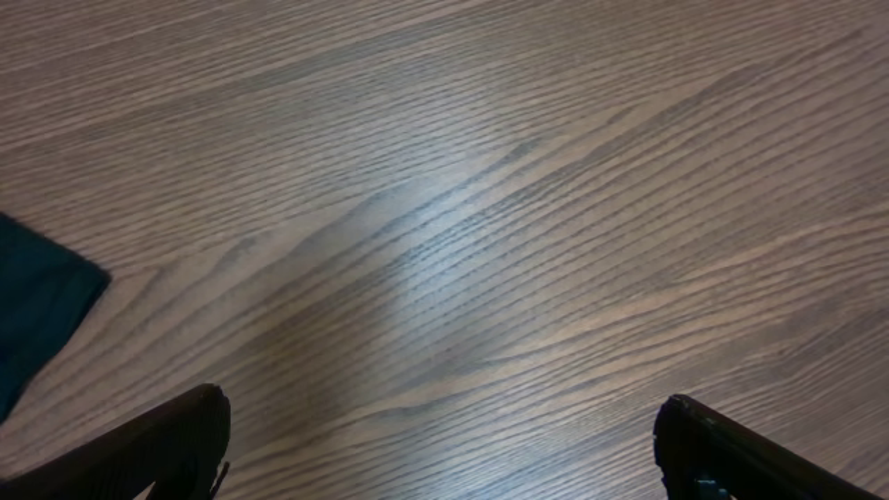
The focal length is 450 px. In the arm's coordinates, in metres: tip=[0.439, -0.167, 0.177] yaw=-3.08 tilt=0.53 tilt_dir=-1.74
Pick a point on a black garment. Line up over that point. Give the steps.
Black garment: pixel (53, 284)
Going straight down, the gripper lands at: (404, 324)
Offset right in the image ~ -0.196 m
Offset up in the image ~ 0.023 m
Image right, in the arm's axes = (cos(yaw), sin(yaw)) = (cos(-3.08), sin(-3.08)) = (-0.998, -0.062)
Image up, in the arm's axes = (-sin(yaw), cos(yaw)) = (0.062, -0.998)
Move = offset right * image right + offset up * image up = -0.196 * (-0.998, -0.062) + 0.023 * (0.062, -0.998) = (0.197, -0.011) m
Target = tip + move = (0.439, -0.167) + (0.197, -0.011) = (0.636, -0.178) m
Length of the move = sqrt(0.197**2 + (-0.011)**2) = 0.197 m
Lined up before moving (within 0.02 m)? 0.197 >= 0.02, so no
